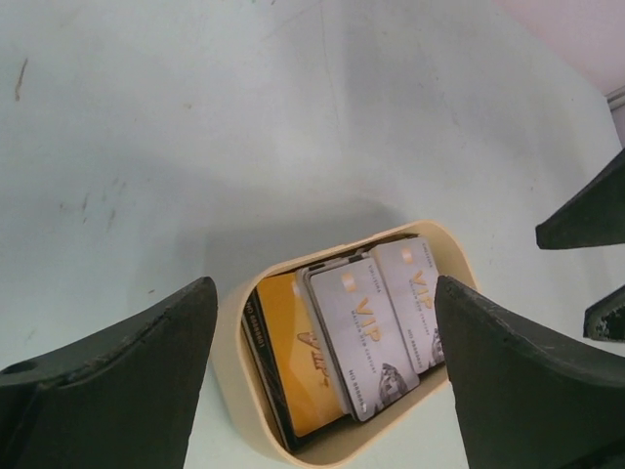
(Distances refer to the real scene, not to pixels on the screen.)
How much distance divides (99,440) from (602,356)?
0.309 ft

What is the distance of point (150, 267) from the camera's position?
22.2cm

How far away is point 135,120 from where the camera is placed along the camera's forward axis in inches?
9.57

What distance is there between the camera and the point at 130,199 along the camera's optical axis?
8.95 inches

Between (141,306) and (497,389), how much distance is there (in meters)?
0.176

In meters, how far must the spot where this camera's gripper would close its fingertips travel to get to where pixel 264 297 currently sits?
0.090

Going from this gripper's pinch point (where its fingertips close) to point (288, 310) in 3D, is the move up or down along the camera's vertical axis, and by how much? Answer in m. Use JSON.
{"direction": "down", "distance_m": 0.024}

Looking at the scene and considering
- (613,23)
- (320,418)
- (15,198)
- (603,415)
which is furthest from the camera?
(613,23)

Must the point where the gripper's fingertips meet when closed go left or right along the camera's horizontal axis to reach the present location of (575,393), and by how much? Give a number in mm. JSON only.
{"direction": "right", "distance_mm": 36}

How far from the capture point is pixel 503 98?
0.519 m

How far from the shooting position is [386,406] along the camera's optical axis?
0.245 metres

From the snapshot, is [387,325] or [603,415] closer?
[603,415]

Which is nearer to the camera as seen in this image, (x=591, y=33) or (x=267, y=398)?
(x=267, y=398)

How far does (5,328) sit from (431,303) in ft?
0.782

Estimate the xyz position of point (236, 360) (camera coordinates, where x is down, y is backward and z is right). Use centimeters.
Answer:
(5.7, -19.3, -3.4)

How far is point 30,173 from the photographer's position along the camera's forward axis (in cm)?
20.5

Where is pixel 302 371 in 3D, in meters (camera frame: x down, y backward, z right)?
(0.075, -0.228, -0.005)

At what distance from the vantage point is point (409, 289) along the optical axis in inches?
11.05

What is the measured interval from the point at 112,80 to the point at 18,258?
0.113m

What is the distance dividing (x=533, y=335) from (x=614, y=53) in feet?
2.759

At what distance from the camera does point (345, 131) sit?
1.108ft

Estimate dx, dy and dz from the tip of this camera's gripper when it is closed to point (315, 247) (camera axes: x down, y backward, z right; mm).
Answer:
(-9, -136, -2)

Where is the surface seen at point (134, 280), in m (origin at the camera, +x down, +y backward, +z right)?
(0.024, -0.216, -0.090)

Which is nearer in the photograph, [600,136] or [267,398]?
[267,398]

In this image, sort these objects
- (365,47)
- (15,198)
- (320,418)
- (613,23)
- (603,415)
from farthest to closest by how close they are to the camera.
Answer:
(613,23), (365,47), (320,418), (15,198), (603,415)

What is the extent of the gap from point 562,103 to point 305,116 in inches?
20.46

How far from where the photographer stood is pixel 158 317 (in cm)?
10.5
